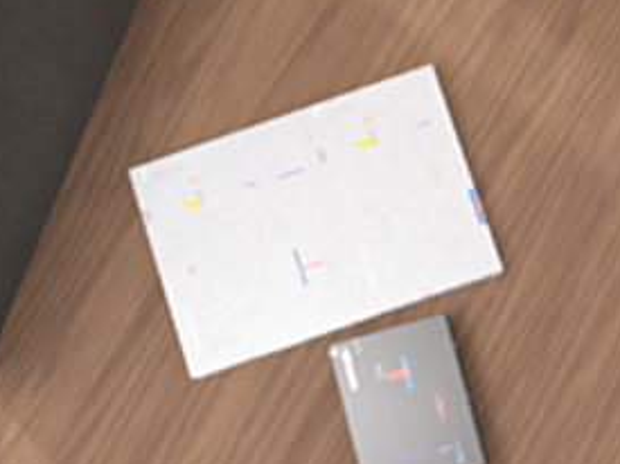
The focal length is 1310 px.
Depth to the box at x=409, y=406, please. 74.9 cm.
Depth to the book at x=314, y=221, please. 79.2 cm.
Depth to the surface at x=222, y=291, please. 79.7 cm.
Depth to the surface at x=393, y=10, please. 81.6 cm.
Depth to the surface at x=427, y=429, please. 74.5 cm.
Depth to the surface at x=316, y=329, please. 78.1 cm.
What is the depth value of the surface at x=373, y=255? 78.1 cm.
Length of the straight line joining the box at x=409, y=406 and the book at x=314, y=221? 12.6 cm.
